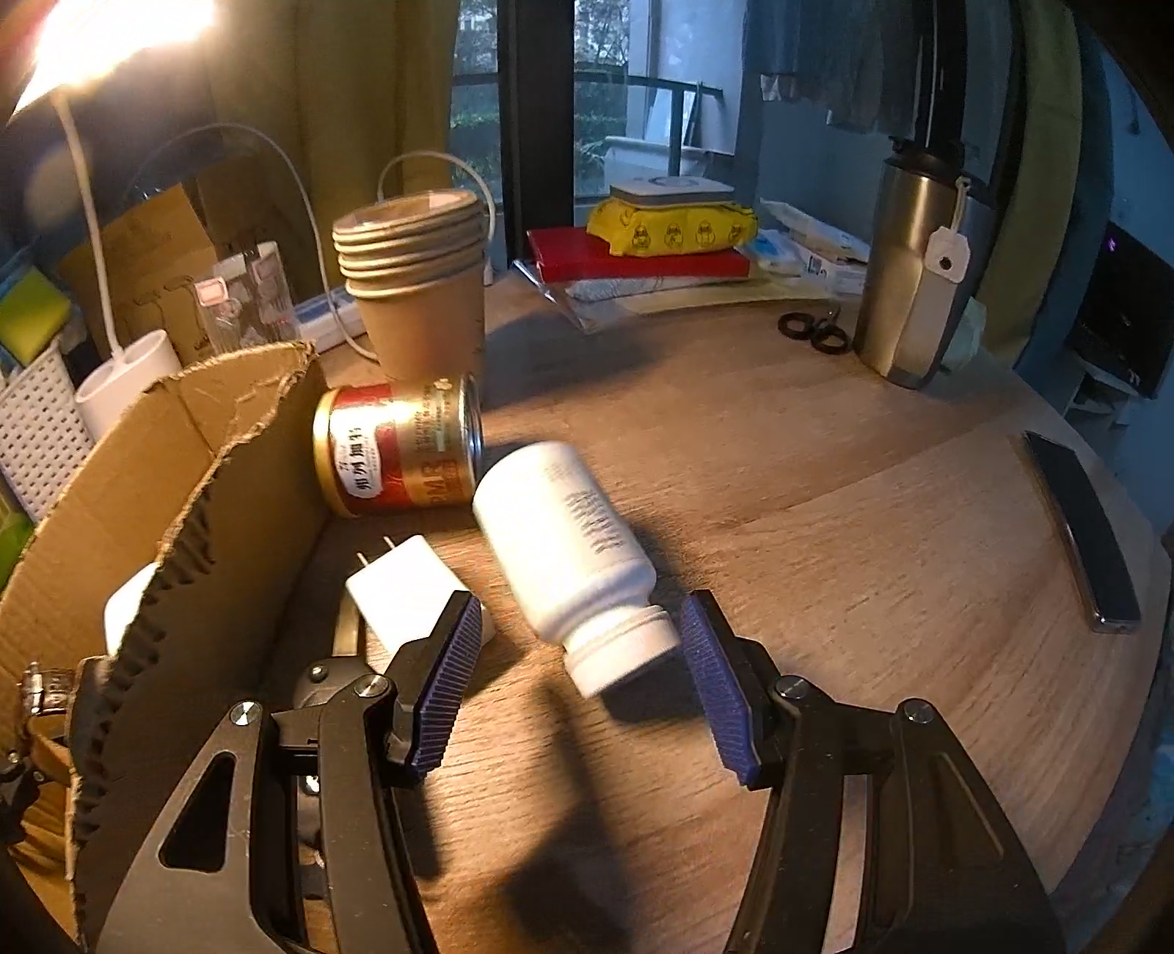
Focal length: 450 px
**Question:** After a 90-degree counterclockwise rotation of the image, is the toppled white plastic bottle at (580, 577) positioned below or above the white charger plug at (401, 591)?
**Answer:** Above.

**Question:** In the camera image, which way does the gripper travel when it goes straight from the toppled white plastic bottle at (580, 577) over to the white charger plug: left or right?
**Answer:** Left.

